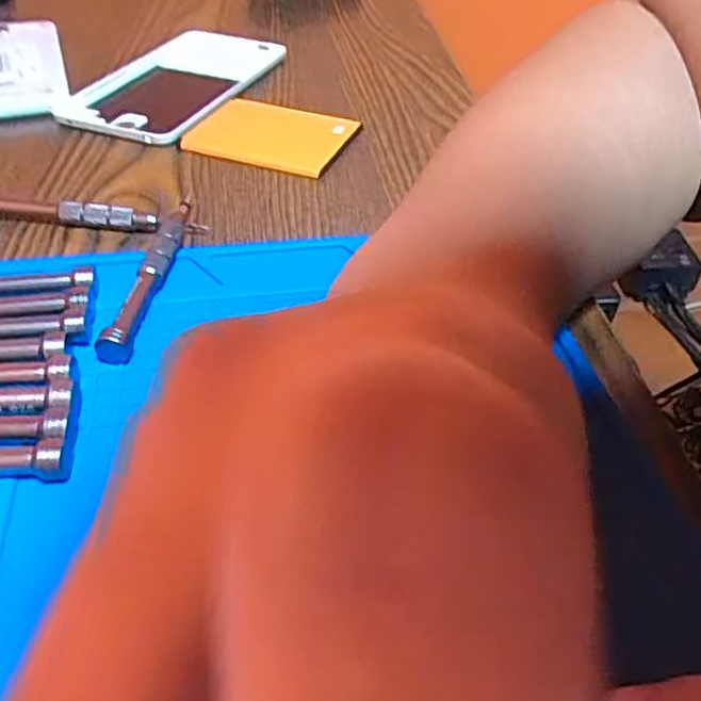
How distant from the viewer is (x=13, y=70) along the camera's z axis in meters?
0.401

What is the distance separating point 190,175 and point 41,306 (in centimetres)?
12.4

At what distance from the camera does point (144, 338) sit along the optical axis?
241 millimetres

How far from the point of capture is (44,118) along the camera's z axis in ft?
1.206

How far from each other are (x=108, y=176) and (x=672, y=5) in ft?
0.868

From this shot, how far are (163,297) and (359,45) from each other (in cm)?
31.5

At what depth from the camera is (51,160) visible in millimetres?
339

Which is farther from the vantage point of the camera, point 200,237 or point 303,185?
point 303,185

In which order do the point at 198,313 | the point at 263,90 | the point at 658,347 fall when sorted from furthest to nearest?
the point at 658,347 > the point at 263,90 > the point at 198,313

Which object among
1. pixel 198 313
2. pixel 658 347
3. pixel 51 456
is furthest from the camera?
pixel 658 347

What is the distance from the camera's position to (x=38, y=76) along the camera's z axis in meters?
0.396

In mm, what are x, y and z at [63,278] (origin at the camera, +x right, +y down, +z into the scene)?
(-108, -27, 250)

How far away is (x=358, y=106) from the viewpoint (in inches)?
16.02

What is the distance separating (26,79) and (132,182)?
13.3 cm

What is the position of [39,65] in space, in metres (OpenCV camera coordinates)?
(-0.190, -0.174, 0.407)

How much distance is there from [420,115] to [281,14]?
220mm

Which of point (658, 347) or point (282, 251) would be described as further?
point (658, 347)

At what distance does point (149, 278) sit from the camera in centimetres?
25.3

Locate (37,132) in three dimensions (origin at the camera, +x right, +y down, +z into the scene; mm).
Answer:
(-169, -118, 361)

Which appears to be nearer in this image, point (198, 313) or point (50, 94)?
point (198, 313)

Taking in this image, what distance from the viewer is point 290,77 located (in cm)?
43.4

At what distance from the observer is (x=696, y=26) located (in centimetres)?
27.0

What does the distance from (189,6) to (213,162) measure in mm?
303
